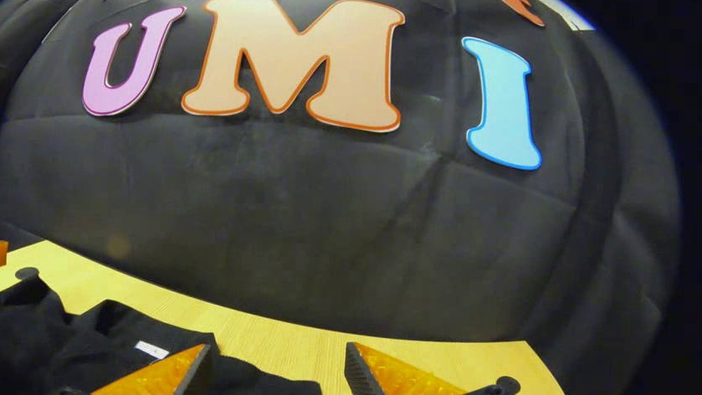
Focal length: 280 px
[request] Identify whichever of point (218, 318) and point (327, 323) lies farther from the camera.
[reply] Point (327, 323)
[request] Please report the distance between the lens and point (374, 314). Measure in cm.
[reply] 42.7 centimetres
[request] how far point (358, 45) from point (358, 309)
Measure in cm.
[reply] 50.0 centimetres
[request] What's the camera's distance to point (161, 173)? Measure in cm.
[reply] 38.9 centimetres
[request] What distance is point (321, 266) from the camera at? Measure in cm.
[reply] 41.9 centimetres
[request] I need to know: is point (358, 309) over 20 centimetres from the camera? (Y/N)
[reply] Y
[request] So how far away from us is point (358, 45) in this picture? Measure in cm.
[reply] 40.6 centimetres
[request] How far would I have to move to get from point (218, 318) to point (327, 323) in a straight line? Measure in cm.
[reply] 18.7 centimetres
